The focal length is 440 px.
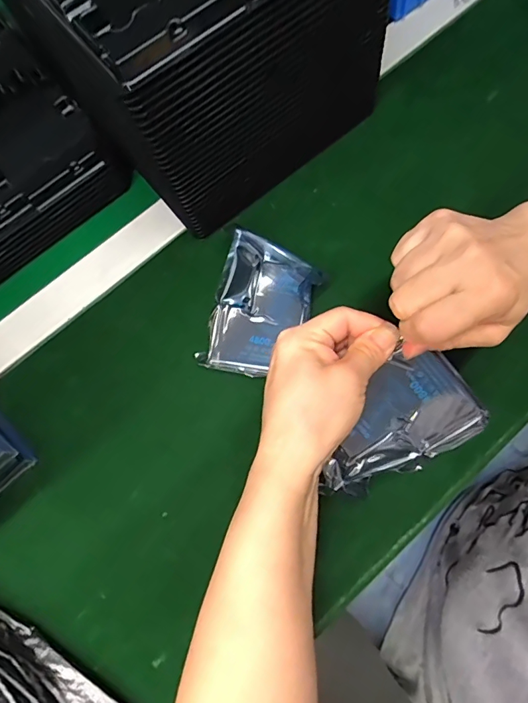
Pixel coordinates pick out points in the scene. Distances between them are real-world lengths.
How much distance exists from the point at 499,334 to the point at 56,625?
1.156 feet

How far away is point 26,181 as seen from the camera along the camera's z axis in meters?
0.386

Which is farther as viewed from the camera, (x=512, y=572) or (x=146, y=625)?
(x=146, y=625)

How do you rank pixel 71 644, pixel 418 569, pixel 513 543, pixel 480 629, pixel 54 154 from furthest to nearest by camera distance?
pixel 418 569, pixel 54 154, pixel 71 644, pixel 513 543, pixel 480 629

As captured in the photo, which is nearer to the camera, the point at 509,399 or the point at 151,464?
the point at 509,399

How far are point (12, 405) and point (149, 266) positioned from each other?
0.155m

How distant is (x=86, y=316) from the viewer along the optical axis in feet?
1.228

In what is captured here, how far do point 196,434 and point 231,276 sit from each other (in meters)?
0.130

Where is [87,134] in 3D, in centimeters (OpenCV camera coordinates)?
(-15.1, -18.7, 37.2)

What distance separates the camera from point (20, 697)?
0.311 m

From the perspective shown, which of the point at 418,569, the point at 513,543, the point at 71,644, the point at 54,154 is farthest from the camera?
the point at 418,569

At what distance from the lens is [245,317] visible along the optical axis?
1.161 ft

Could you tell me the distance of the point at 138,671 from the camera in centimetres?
31.4

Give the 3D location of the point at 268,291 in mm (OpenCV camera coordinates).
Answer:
(4, -49, 354)

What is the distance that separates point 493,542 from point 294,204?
0.997 feet

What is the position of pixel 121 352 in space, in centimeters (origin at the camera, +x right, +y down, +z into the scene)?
(-11.7, 0.0, 36.7)

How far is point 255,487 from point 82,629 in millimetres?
180

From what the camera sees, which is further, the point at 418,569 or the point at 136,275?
the point at 418,569

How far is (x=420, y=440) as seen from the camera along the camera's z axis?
0.962 feet

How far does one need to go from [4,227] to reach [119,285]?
0.100m

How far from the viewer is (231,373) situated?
34.3cm

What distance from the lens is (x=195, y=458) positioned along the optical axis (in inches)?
13.52

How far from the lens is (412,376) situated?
0.279m
